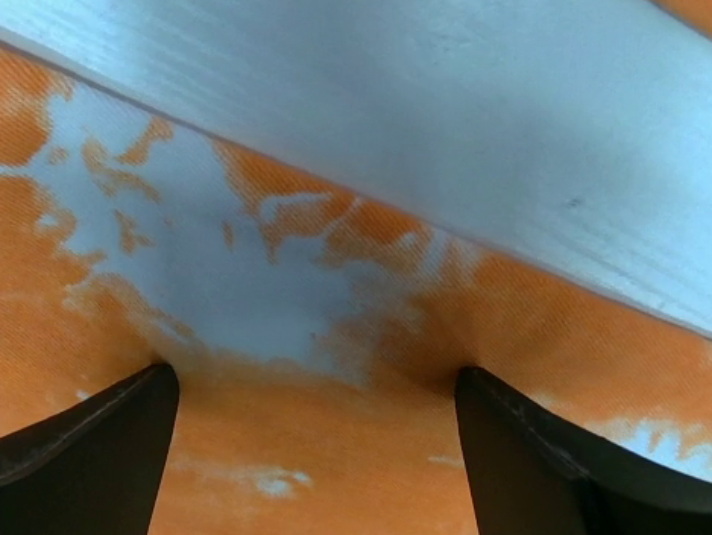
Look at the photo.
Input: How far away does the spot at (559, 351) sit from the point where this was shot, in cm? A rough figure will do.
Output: about 14 cm
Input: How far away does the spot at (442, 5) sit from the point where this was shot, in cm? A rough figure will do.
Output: about 11 cm
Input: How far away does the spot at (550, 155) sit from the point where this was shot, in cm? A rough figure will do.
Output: about 12 cm
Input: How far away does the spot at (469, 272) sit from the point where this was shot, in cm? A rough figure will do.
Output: about 13 cm
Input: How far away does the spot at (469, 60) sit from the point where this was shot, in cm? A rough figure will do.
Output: about 11 cm
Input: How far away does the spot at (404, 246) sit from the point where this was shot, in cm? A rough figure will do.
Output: about 13 cm
